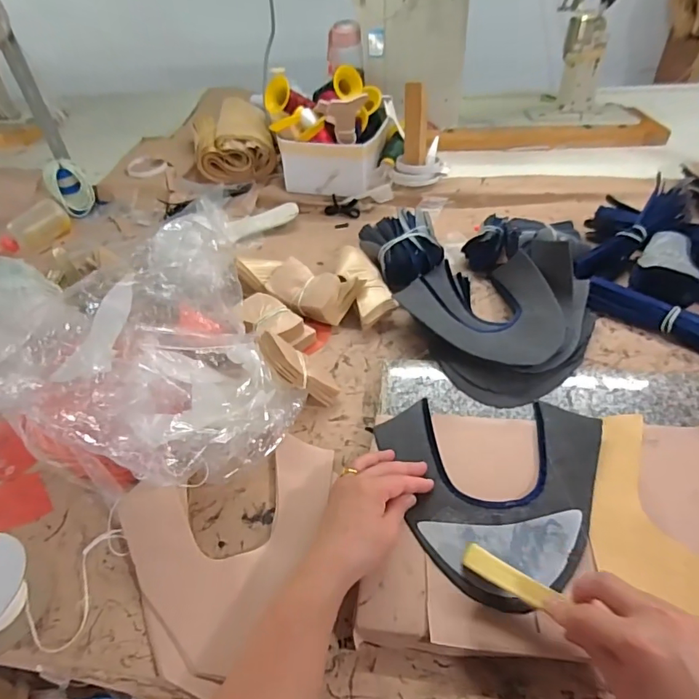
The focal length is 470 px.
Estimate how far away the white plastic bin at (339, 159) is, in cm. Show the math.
Edges: (281, 161), (387, 137)
True span ≈ 20.8 cm
Span in pixels = √((387 − 281)² + (161 − 137)²) = 109 px
Distance = focal length × true span / span in pixels = 470 × 20.8 / 109 = 89.7 cm
